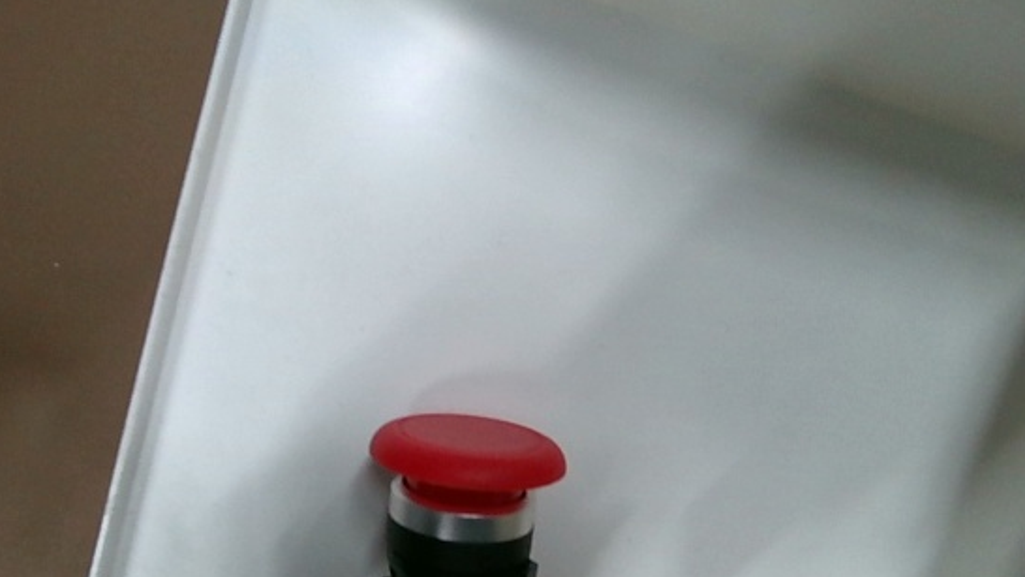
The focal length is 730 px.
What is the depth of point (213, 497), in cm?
22.3
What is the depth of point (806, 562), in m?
0.236
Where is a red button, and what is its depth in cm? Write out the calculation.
Location: (475, 465)
Endpoints: (369, 452), (563, 474)
Span in the image = √((563 − 369)² + (474 − 452)²) = 195 px
Physical span ≈ 5.2 cm
Distance from the camera = focal length × physical span / span in the image = 730 × 5.2 / 195 = 19.5 cm
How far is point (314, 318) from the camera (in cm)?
21.9
